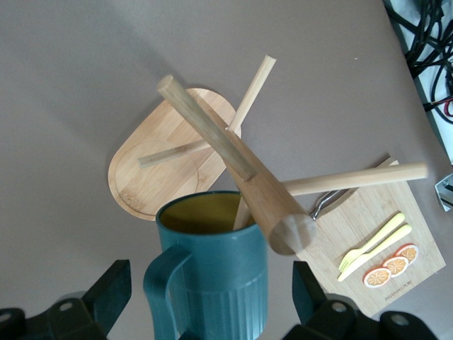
what is distance of the cup to the camera
(in millimeters) -> 164 mm
Report the cup's offset above or below the gripper's aim line in the gripper's own frame. (in millimeters) -> up by 7 mm
